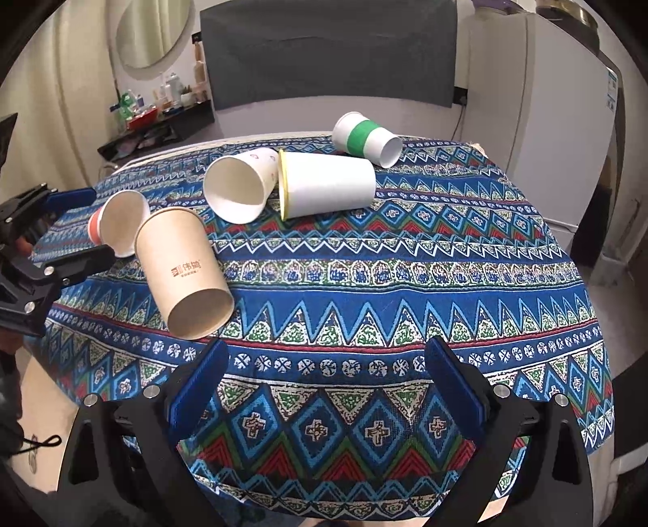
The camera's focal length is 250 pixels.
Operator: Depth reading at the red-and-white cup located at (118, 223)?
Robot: About 21.3 cm.
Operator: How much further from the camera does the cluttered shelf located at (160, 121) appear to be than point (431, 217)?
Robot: About 57.2 cm.
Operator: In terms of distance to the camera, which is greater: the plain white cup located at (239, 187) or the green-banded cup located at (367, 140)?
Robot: The green-banded cup.
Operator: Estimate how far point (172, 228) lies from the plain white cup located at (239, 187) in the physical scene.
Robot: About 11.8 cm.
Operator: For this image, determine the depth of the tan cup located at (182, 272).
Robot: About 13.8 cm.
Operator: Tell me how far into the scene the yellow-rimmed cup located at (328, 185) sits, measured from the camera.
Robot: About 21.8 cm.
